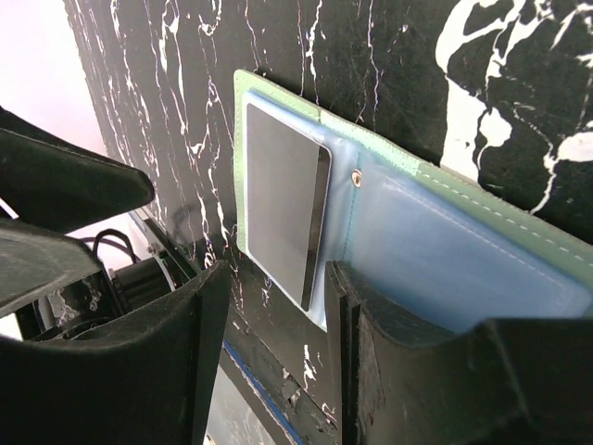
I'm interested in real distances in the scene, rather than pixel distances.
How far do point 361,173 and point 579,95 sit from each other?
0.200 ft

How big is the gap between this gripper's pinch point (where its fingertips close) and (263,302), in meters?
0.098

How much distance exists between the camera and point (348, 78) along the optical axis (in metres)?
0.117

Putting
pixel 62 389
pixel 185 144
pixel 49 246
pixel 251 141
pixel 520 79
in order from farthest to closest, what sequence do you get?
1. pixel 185 144
2. pixel 251 141
3. pixel 49 246
4. pixel 520 79
5. pixel 62 389

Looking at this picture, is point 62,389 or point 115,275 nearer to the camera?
point 62,389

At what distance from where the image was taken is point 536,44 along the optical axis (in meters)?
0.074

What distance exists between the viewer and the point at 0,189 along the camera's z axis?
16.8 cm

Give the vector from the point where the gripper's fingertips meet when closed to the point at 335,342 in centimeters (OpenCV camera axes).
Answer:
(2.1, 2.1, -3.0)

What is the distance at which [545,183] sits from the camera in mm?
81

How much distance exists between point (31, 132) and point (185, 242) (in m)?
0.202

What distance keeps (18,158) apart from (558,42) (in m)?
0.194

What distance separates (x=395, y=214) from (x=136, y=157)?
0.370m

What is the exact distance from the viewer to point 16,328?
0.328m

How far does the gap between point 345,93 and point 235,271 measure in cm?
17.3

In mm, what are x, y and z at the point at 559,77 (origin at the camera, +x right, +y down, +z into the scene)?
(53, -30, 72)

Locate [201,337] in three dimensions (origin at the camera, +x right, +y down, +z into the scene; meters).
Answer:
(-0.027, 0.032, 0.103)

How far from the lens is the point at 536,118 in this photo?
78 millimetres

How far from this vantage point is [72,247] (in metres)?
0.121

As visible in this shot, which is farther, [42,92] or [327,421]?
[42,92]

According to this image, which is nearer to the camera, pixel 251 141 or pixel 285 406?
pixel 251 141

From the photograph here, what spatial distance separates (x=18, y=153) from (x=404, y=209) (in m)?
0.163

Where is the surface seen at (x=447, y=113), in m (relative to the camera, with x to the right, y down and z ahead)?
(0.039, -0.029, 0.094)

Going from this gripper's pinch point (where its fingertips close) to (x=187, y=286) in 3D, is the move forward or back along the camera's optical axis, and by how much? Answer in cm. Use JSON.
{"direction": "back", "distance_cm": 3.9}

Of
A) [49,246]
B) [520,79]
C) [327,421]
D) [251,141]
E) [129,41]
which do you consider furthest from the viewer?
[129,41]

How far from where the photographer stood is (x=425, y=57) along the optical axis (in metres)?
0.094

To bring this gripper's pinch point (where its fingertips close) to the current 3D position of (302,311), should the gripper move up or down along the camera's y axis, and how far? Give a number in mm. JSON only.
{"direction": "down", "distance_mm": 30}

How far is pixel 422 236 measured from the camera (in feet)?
0.348
